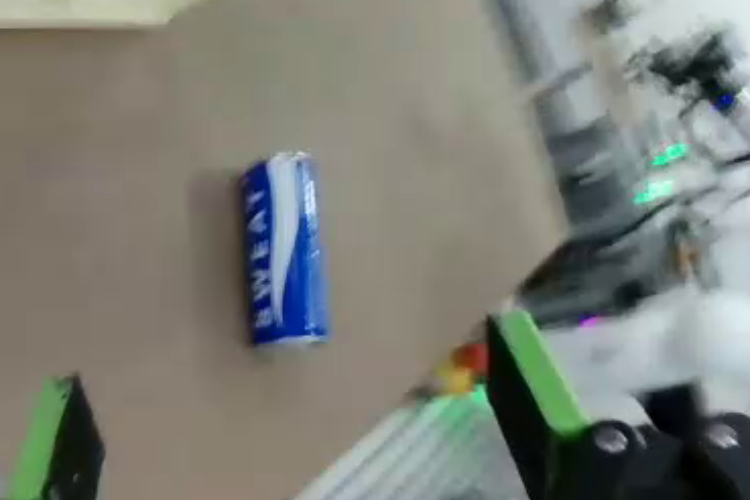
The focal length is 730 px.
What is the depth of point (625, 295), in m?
2.293
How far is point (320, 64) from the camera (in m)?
0.656
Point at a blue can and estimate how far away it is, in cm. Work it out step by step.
Pixel: (279, 188)
Edge pixels: (279, 153), (289, 342)
Size in the image = sqrt((289 - 279)^2 + (342 - 153)^2) = 189 px
True size: about 12.8 cm
Depth = focal length * true size / size in the image = 730 * 12.8 / 189 = 49.4 cm
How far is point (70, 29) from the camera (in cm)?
44.3
